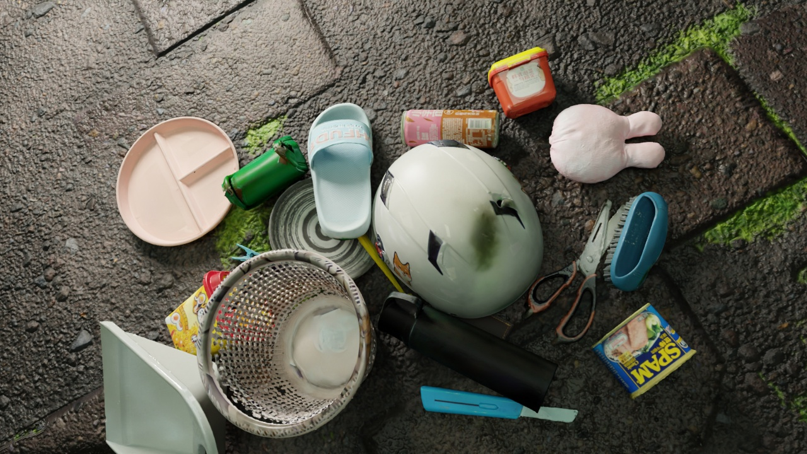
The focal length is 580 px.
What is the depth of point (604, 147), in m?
0.813
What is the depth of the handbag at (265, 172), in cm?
90.4
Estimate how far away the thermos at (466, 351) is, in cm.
77.6
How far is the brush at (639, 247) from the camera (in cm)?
78.5
